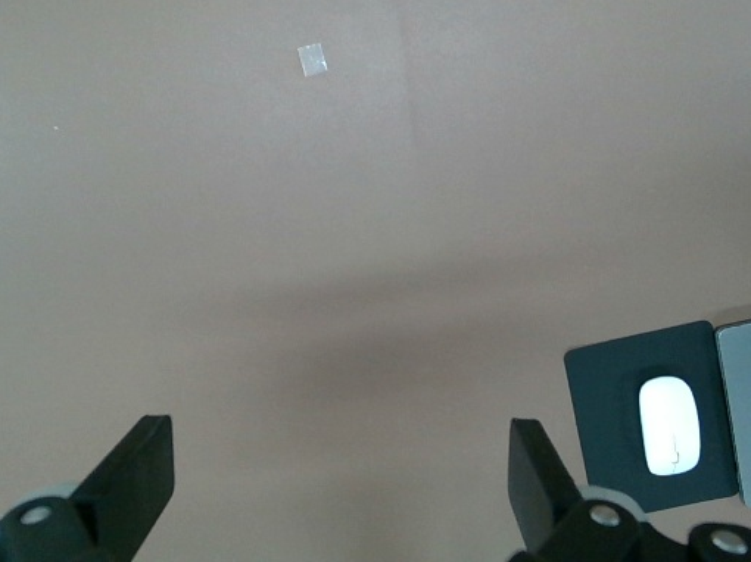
What's the actual width across the white mouse located at <666, 400> in inches? Reply in plain English.
A gripper closing on the white mouse located at <666, 400> needs an opening of about 2.3 in.
Estimate depth: the white mouse located at <666, 400>. Give it in inches. Reply in plain English.
Looking through the camera, the white mouse located at <666, 400> is about 23.9 in away.
